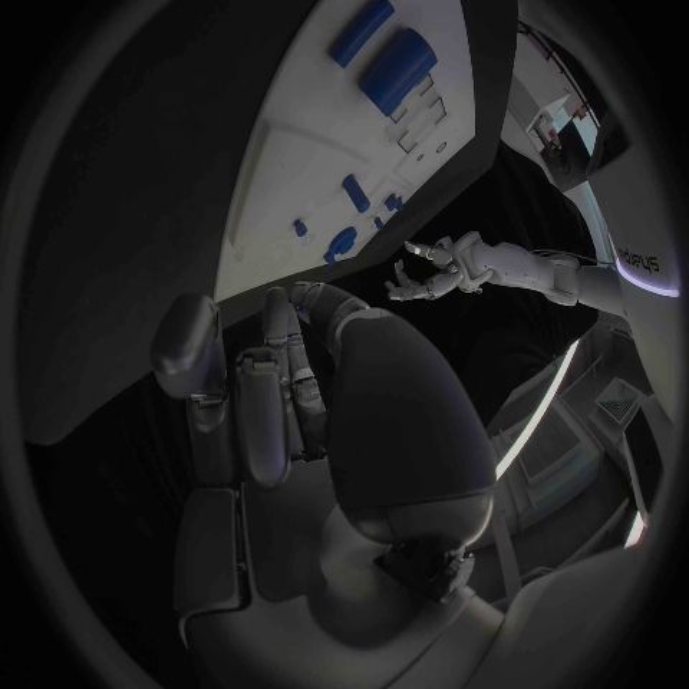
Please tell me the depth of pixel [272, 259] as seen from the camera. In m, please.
0.259

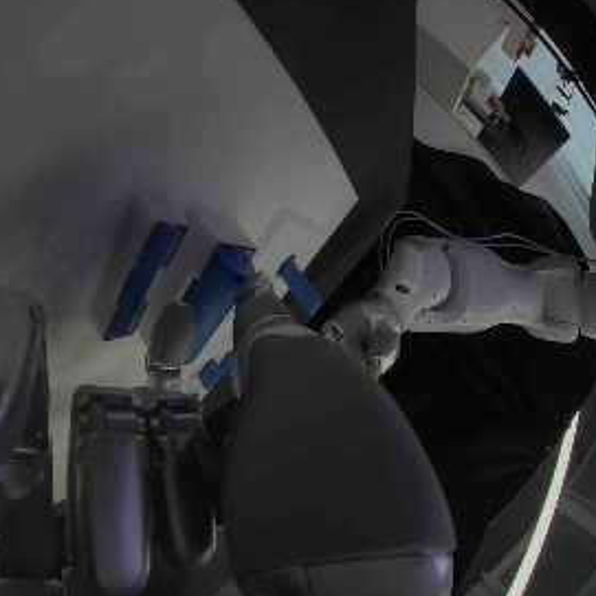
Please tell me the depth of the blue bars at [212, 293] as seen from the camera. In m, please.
0.152

